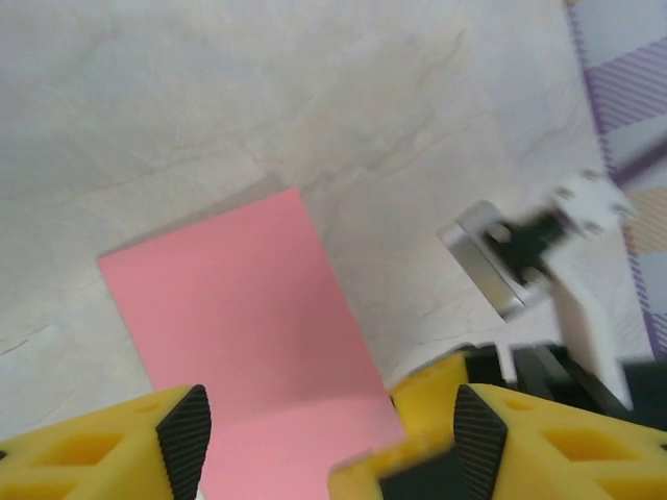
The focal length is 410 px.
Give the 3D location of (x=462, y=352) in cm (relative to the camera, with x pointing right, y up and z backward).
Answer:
(6.6, -5.0, -20.0)

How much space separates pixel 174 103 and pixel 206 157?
0.03m

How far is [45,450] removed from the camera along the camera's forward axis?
63 millimetres

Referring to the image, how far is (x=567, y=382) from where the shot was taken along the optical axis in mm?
132

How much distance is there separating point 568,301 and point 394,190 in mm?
151

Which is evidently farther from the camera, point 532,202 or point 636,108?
point 636,108

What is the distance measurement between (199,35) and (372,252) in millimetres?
151

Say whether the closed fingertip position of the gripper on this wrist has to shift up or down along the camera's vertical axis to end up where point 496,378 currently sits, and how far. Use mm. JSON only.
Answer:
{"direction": "down", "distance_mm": 24}

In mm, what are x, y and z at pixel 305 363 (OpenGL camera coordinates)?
(-11, -59, -216)

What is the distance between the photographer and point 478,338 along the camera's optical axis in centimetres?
30.8

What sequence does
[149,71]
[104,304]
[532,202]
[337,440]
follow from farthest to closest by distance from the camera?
[532,202]
[337,440]
[149,71]
[104,304]

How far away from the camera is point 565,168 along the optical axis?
0.43 meters

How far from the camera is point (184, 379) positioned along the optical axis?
17.9cm

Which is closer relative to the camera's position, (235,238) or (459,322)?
(235,238)

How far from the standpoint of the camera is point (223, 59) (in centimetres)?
20.8

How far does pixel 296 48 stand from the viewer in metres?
0.24

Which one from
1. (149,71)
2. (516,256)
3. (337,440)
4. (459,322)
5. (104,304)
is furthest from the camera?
(459,322)

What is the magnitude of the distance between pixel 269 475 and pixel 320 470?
0.03 metres

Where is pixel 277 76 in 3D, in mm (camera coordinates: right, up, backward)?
(-28, 98, -227)

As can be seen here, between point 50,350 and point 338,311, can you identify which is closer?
point 50,350

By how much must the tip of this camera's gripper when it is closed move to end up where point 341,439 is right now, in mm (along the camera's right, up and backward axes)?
(7, -67, -129)

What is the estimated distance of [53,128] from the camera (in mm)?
160

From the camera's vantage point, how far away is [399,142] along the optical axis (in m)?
0.28

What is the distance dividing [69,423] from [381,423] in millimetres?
179

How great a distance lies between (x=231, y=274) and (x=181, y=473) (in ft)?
0.41

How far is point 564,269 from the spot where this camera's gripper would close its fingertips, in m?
0.09

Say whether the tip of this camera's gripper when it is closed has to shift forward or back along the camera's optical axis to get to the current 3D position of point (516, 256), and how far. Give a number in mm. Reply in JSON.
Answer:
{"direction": "forward", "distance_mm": 47}
